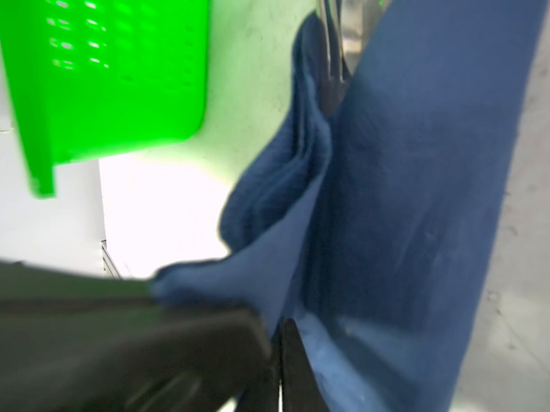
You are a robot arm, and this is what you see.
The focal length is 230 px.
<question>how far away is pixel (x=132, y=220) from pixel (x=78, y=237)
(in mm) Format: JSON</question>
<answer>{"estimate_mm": 322}</answer>
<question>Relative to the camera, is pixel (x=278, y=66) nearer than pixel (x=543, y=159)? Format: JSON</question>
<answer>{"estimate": false}</answer>
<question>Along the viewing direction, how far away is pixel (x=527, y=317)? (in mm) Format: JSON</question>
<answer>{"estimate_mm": 68}</answer>
